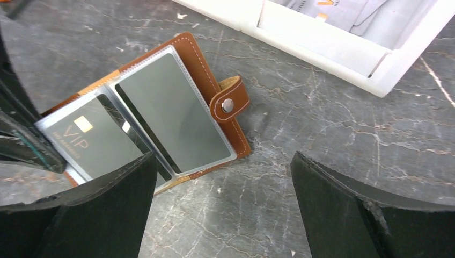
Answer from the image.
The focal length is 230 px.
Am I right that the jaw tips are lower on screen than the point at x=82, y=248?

No

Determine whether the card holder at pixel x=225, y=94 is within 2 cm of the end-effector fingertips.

No

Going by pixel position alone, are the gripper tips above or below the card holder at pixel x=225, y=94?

Below

